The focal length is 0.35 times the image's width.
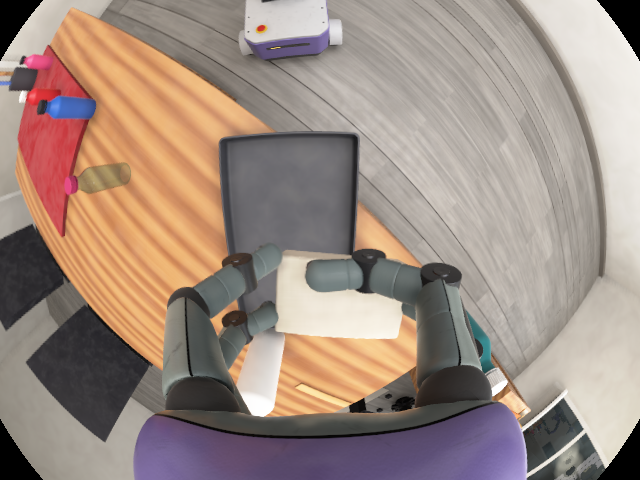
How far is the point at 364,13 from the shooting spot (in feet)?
2.269

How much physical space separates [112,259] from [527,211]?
2.050m

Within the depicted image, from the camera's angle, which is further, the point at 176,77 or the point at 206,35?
the point at 206,35

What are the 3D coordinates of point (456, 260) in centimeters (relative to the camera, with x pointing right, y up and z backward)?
(83.1, -12.5, -116.5)

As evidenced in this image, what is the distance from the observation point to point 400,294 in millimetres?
82

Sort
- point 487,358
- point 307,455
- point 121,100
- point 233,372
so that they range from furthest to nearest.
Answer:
point 233,372, point 121,100, point 487,358, point 307,455

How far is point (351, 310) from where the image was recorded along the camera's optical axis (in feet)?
0.416

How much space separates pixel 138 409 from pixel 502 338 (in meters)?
5.267

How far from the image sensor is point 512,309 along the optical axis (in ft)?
4.409

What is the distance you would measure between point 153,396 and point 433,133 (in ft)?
13.496

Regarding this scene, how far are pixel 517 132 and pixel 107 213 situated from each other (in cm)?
187.8

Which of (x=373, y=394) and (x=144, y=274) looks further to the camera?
(x=373, y=394)

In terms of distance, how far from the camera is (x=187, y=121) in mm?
254

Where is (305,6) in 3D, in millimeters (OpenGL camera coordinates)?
(-57, 918, -516)

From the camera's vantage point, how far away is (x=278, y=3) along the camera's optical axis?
0.505 metres

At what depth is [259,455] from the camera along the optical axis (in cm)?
2.0

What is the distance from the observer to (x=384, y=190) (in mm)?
1030

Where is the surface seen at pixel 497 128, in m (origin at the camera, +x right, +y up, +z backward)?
(1.042, 0.655, -0.882)

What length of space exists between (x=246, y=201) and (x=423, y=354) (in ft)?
0.957

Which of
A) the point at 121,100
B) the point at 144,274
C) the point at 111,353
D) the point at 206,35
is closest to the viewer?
the point at 121,100

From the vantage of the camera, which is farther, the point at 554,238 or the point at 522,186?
the point at 554,238

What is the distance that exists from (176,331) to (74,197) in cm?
59.8

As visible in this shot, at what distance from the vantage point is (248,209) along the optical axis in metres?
0.299
